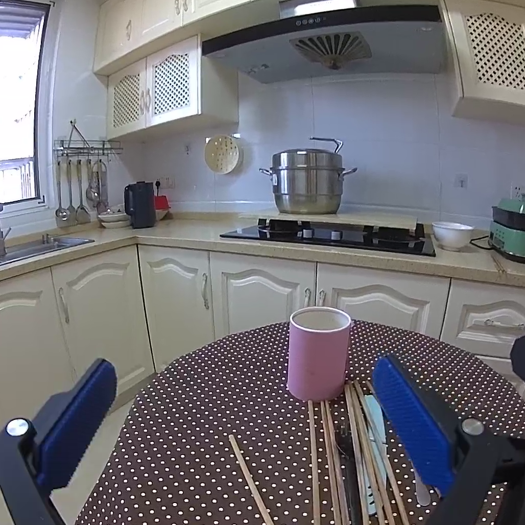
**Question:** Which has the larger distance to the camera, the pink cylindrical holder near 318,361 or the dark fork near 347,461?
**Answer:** the pink cylindrical holder

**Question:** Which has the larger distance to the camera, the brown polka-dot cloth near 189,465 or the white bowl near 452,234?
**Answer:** the white bowl

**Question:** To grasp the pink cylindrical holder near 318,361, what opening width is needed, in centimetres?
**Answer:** Probably around 7.8cm.

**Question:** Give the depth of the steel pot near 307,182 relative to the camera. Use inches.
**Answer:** Close to 43.4in.

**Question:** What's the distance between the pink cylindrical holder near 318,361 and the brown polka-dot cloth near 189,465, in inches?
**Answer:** It comes to 7.8in.

